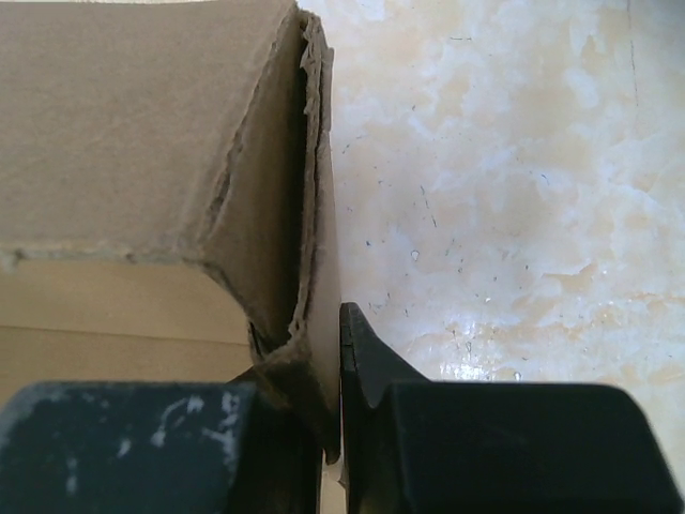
Input: Checking: how far is point (193, 347) from my camera right now in inches? A rough figure will do. Say it as you would aloud.
Output: Nine inches
Input: Checking: how far is point (547, 296) from my camera right now in inches? A rough figure will do. Say it as you would aloud.
Output: Nine inches
Input: Checking: how far is point (383, 168) from my camera right now in inches? A rough figure will do. Say it as you would aloud.
Output: Nine inches
Input: Checking: how far is point (595, 89) from my camera right now in inches? A rough figure will do. Say it as you would aloud.
Output: Nine inches
Input: Checking: how far is point (681, 275) from my camera right now in inches? A rough figure will do. Say it as you would aloud.
Output: Nine inches
Input: From the camera's point of view, is point (436, 447) or point (103, 75) farther away?
Output: Point (103, 75)
